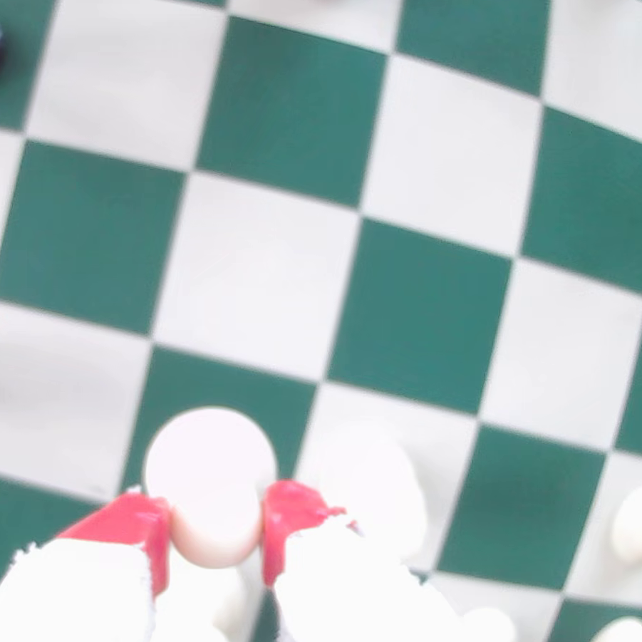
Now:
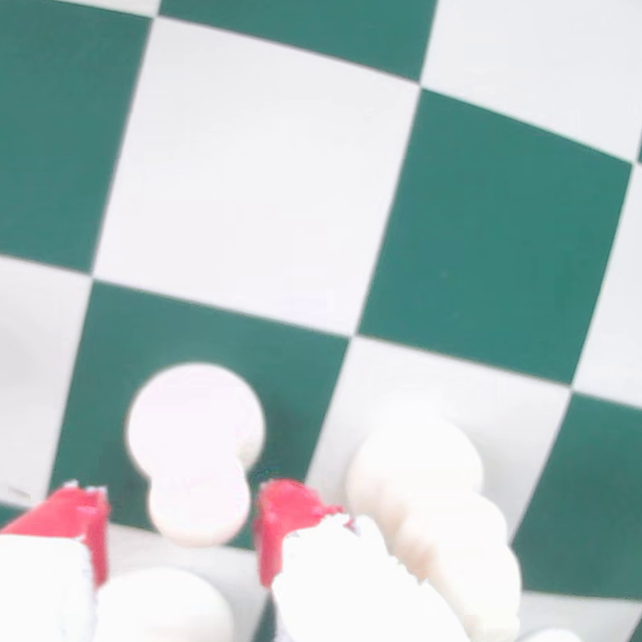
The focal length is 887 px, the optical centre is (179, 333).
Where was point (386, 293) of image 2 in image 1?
[343, 351]
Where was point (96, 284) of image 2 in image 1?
[155, 345]
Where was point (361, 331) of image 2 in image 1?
[327, 378]
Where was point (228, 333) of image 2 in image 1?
[238, 379]
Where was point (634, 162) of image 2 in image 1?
[515, 258]
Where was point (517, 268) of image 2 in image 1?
[433, 334]
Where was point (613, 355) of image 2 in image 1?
[509, 394]
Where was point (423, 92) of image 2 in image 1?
[362, 218]
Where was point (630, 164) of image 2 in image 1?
[512, 260]
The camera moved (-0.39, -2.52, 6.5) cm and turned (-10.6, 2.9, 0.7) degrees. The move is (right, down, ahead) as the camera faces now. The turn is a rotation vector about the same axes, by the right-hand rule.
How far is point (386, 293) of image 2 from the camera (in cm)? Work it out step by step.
In image 1: (343, 351)
Lens distortion: small
With the camera's turn undone = (343, 351) rotated by (10.6, -2.9, -0.7) degrees = (298, 184)
Shift in y = 184 - 293 = -109 px
Pixels from centre = 184 - 333 = -149 px
Depth = (focal length · move down - pixels from centre · move ahead) / shift = (887 · (-2.52) - (-149) · 6.5) / (-109) = (-2235.24 - (-968.5)) / (-109) = -1266.74 / (-109) = 11.6 cm
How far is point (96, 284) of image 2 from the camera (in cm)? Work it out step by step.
In image 1: (155, 345)
Lens distortion: small
With the camera's turn undone = (155, 345) rotated by (10.6, -2.9, -0.7) degrees = (108, 180)
Shift in y = 180 - 284 = -104 px
Pixels from centre = 180 - 333 = -153 px
Depth = (focal length · move down - pixels from centre · move ahead) / shift = (887 · (-2.52) - (-153) · 6.5) / (-104) = (-2235.24 - (-994.5)) / (-104) = -1240.74 / (-104) = 11.9 cm
